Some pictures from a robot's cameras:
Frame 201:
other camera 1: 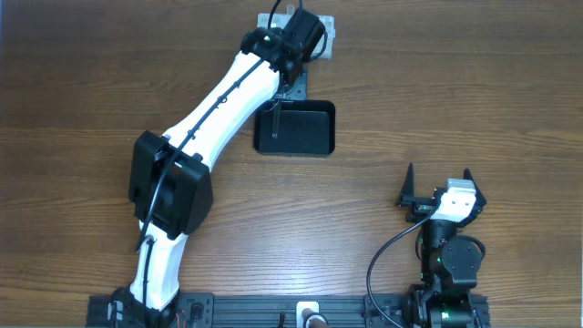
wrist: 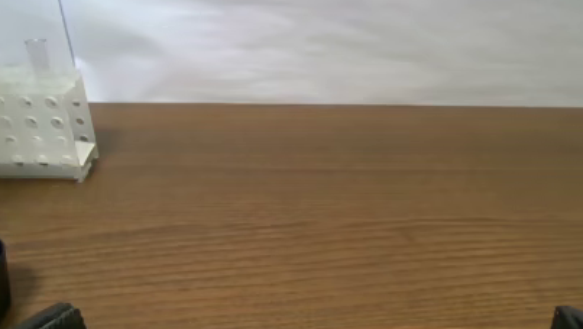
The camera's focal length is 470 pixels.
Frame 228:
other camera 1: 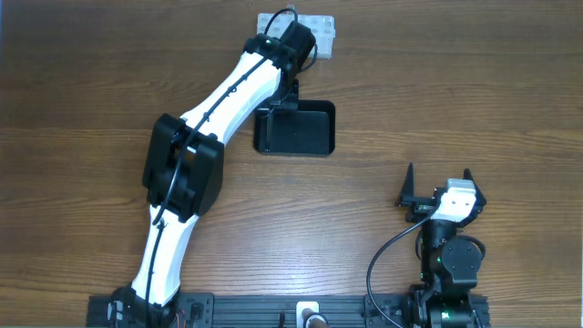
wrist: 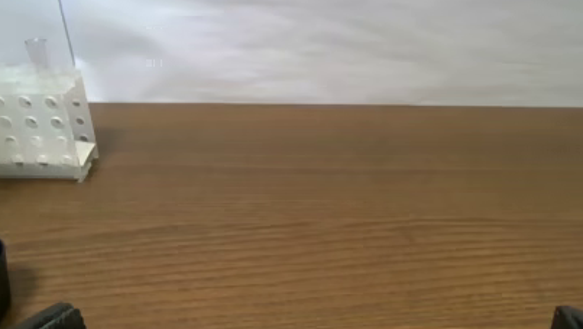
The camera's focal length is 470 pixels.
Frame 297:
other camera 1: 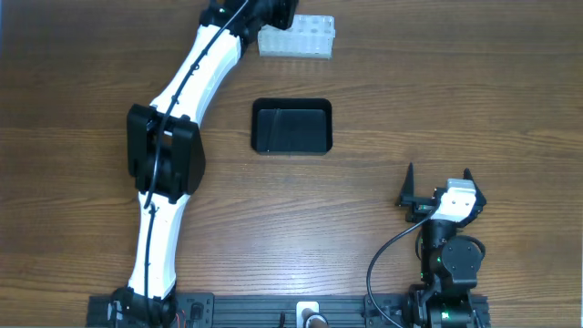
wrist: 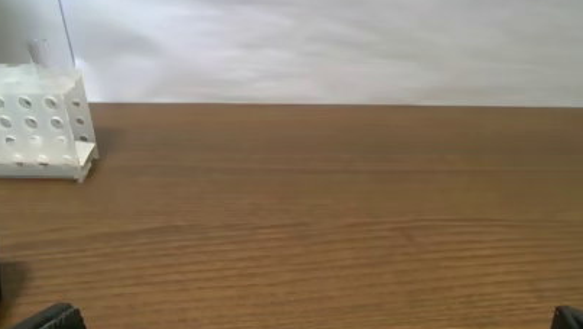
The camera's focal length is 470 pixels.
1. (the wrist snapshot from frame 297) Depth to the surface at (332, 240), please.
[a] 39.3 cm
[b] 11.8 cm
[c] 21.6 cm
[a]
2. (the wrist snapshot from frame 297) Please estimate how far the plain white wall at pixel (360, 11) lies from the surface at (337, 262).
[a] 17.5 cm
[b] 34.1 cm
[b]
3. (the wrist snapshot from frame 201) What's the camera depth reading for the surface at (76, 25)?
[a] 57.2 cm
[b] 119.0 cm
[a]
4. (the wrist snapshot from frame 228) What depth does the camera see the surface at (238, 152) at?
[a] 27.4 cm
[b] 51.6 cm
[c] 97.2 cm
[b]
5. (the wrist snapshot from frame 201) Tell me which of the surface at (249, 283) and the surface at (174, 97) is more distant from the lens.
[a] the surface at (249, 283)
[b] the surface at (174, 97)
[b]
